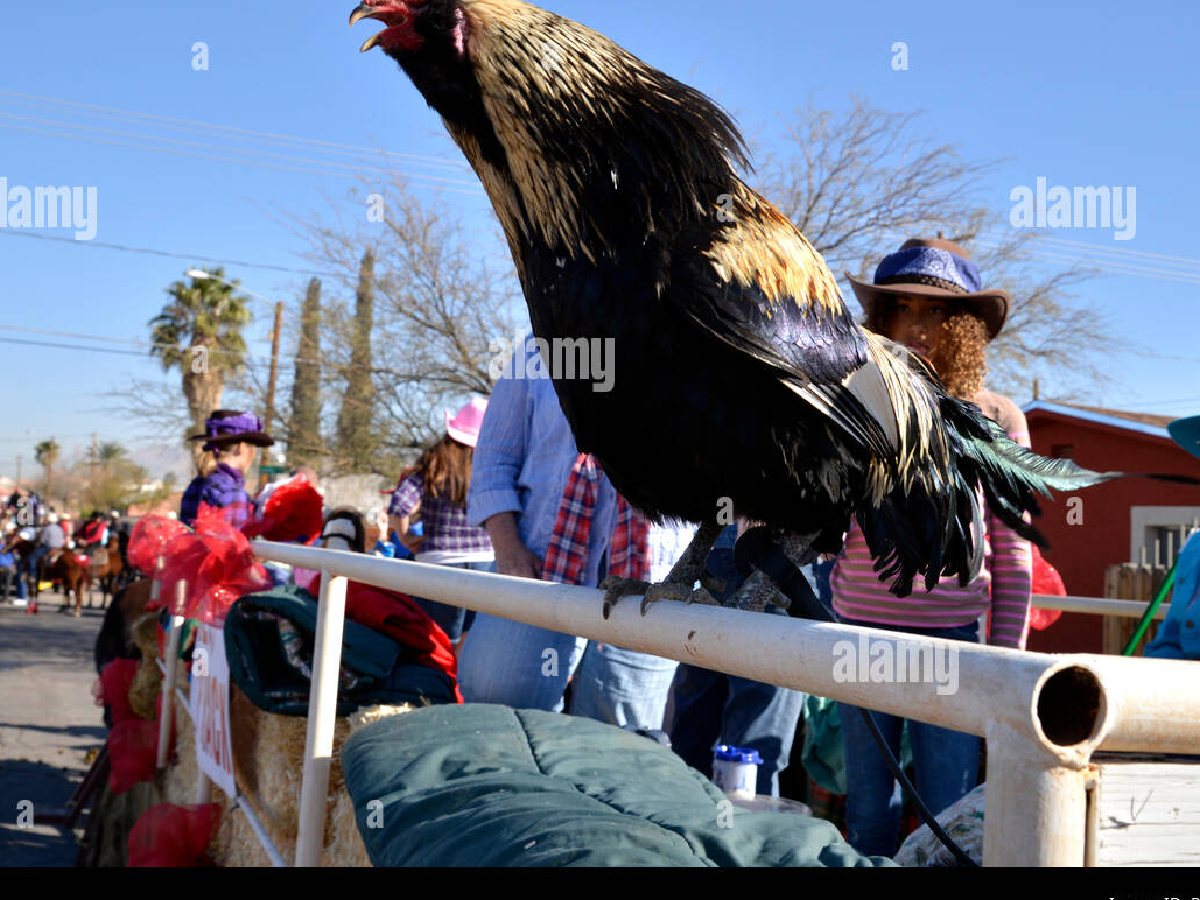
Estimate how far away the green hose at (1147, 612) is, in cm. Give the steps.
Edges: (1178, 560), (1123, 655)
True span ≈ 38.3 cm
Apparent span = √((1178 - 1123)² + (655 - 560)²) = 110 px
Focal length ≈ 1100 px
Depth = focal length · true span / apparent span = 1100 · 38.3 / 110 = 383.0 cm
